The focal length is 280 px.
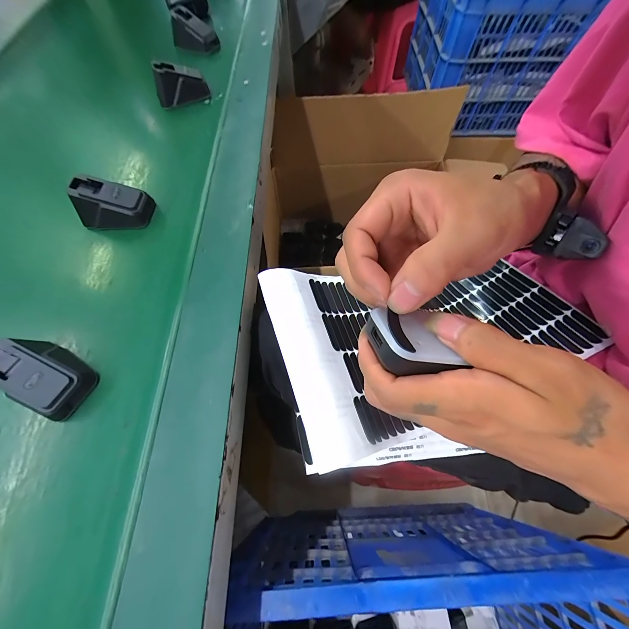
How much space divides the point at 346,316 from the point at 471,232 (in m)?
0.154

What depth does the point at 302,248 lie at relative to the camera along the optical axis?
953 millimetres

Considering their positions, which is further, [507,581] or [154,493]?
[507,581]

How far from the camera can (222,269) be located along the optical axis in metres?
0.274

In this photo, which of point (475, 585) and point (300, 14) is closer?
point (475, 585)

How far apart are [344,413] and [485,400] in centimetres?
10.2

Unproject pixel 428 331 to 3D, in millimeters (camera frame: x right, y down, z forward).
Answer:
(66, 10, 164)

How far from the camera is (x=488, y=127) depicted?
0.818 meters

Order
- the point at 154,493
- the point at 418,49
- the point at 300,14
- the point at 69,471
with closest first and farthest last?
1. the point at 154,493
2. the point at 69,471
3. the point at 300,14
4. the point at 418,49

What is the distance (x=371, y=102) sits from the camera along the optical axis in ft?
2.185

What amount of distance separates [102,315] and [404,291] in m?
1.814

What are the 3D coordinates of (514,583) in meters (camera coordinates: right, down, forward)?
(0.167, 0.224, 0.238)

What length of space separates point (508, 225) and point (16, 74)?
101.4 cm

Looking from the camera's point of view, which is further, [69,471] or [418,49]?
[418,49]

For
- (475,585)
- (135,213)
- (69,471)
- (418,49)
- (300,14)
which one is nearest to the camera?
(69,471)

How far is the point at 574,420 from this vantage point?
12.9cm

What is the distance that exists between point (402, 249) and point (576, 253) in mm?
149

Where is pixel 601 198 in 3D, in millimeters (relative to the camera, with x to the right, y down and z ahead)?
(246, -99, 244)

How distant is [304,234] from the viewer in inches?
37.87

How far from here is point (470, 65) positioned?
691 mm

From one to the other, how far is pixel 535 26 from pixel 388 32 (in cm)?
75.8

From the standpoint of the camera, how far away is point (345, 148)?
777 mm

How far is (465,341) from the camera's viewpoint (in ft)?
0.487
